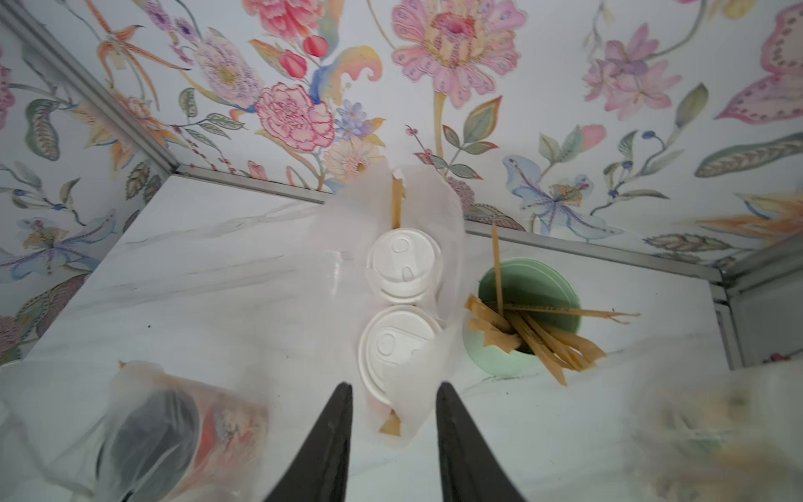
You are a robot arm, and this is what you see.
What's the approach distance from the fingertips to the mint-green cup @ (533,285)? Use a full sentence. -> Measured along the approach axis, the fingertips are short of the mint-green cup @ (533,285) by 22.1 cm.
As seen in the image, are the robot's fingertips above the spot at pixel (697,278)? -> No.
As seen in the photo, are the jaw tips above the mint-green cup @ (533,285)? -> No.
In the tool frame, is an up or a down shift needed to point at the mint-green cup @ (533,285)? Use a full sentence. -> For pointing at the mint-green cup @ (533,285), the required vertical shift in gripper coordinates is down.
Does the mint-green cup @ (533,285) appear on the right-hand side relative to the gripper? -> Yes
